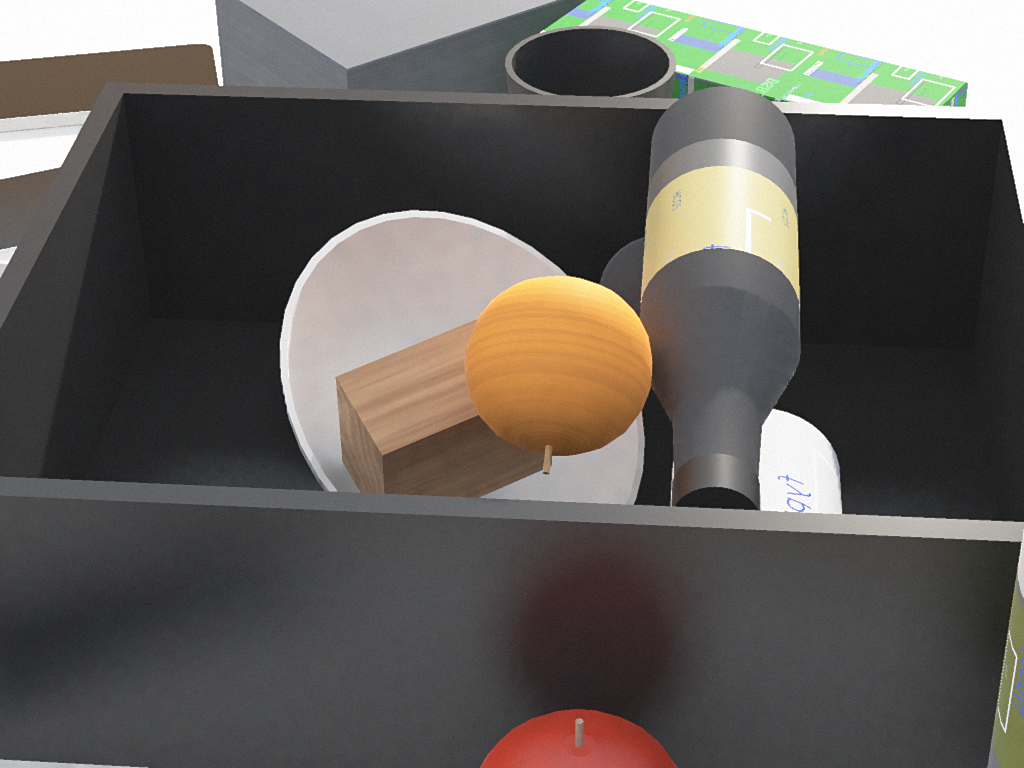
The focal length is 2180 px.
**Question:** Relative to the camera, is point (58, 96) farther off than point (21, 385)? (yes/no)
**Answer:** Yes

**Question:** Depth comparison between point (163, 297) and point (58, 459): which is farther?
**Answer:** Point (163, 297)

**Question:** What's the camera depth reading for point (105, 665)? A rough figure will do.
**Answer:** 0.75 m

**Question:** Depth estimate for the bottle at (721, 286), please. A rough figure will do.
**Answer:** 0.79 m

